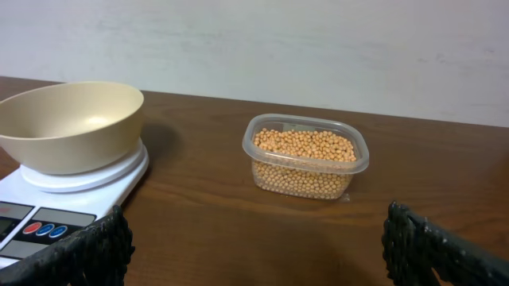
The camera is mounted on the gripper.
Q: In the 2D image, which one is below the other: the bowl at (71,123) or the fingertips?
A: the fingertips
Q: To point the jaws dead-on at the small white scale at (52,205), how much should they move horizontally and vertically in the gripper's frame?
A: left by 22.9 centimeters and down by 11.6 centimeters
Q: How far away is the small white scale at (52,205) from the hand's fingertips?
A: about 30.4 centimeters
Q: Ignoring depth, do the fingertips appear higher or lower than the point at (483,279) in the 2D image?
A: higher
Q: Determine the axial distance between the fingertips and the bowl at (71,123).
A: about 28.5 centimeters
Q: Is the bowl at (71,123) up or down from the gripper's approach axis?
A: down
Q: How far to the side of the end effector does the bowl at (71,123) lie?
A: left by 27.1 centimeters
